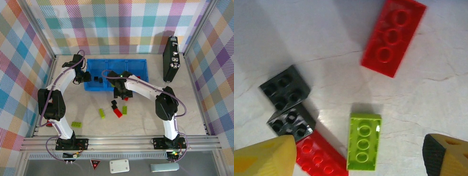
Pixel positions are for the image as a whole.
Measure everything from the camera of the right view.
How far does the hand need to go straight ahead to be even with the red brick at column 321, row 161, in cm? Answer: 6.1 cm
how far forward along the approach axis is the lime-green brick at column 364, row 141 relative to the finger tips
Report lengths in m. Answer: 0.076 m
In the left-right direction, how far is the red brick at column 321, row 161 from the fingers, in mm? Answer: left 37 mm
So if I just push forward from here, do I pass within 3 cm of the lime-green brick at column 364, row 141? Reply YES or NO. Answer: NO
